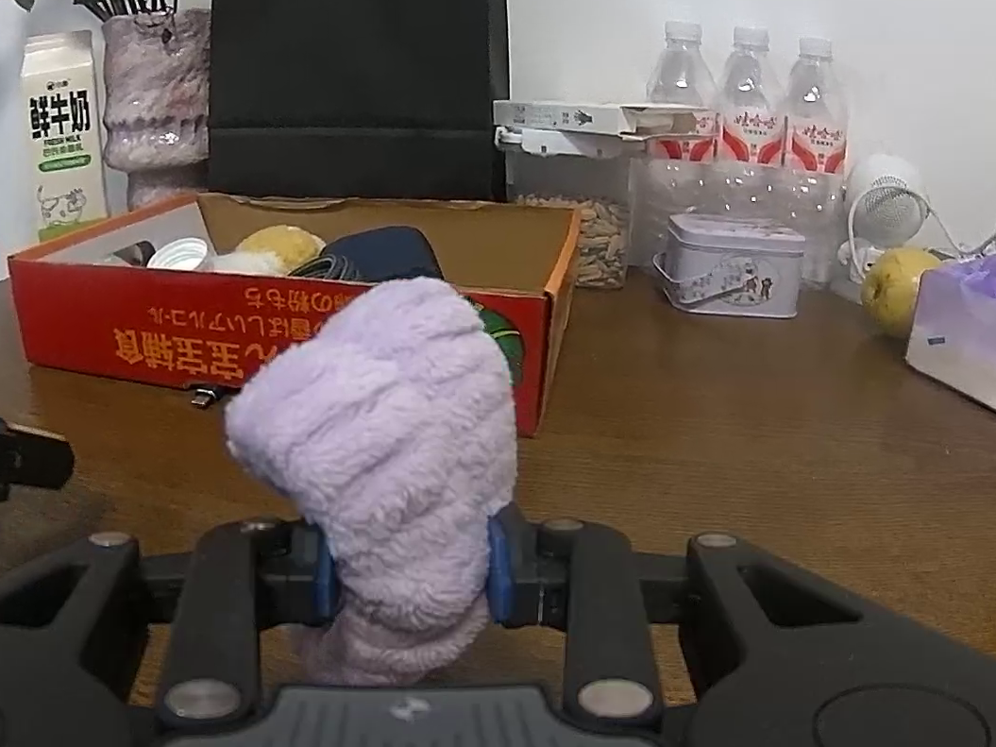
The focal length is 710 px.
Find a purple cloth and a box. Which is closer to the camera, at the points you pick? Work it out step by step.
Purple cloth: at (381, 423), depth ≈ 10.7 cm
Box: at (92, 313), depth ≈ 37.5 cm
Compare the depths: 10.7 < 37.5
Closer to the camera: purple cloth
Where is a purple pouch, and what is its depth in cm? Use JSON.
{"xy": [995, 330], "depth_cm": 32.0}
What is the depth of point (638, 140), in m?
0.466
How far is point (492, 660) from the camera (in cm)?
19.4
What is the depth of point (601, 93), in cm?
59.9
